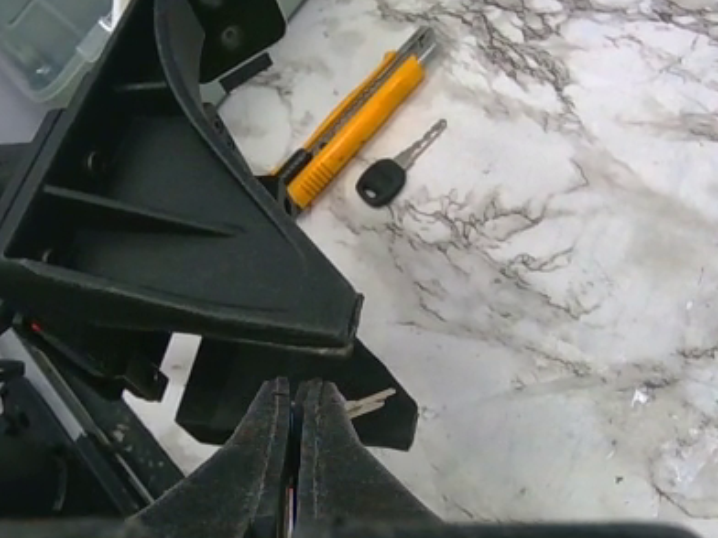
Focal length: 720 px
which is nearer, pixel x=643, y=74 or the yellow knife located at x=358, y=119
pixel x=643, y=74
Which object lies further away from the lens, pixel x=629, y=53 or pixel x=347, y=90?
pixel x=347, y=90
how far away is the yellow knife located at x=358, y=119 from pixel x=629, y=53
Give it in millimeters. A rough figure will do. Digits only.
149
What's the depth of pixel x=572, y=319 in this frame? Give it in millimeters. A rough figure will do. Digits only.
330
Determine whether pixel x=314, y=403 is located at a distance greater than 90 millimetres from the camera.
Yes.
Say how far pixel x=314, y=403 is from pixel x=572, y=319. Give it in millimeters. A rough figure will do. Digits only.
227
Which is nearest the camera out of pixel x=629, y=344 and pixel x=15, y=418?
pixel x=629, y=344
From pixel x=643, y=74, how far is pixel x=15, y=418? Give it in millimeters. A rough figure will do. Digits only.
435
